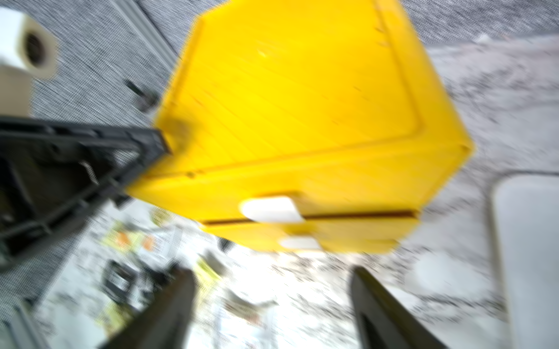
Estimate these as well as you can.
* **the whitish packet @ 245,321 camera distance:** 25.8 centimetres
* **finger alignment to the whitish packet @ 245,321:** Left: 3.7 centimetres and down: 19.5 centimetres
